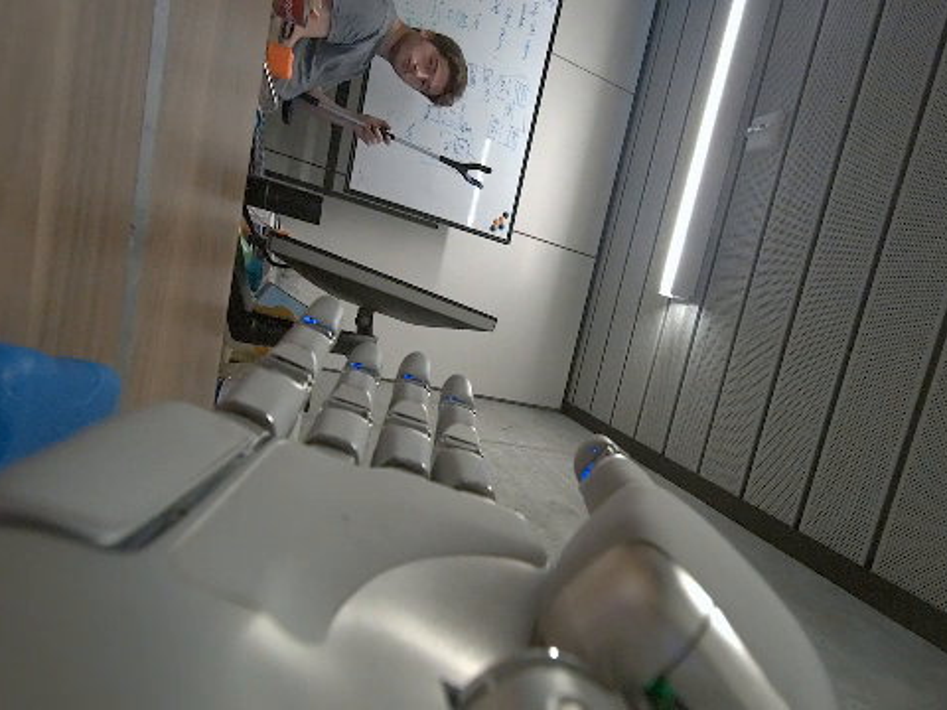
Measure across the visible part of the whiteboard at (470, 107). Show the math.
Actual size ≈ 76.6 cm
Edge pixels: (367, 86), (533, 121)
Apparent size = √((533 - 367)² + (121 - 86)²) = 170 px
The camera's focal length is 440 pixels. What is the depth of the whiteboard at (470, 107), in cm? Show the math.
Distance from the camera = focal length × actual size / apparent size = 440 × 76.6 / 170 = 198.3 cm
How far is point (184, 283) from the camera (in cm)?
34.3
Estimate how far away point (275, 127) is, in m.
1.81
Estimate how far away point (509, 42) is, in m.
2.01
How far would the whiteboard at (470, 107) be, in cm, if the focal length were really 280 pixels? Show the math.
Distance from the camera = focal length × actual size / apparent size = 280 × 76.6 / 170 = 126.2 cm
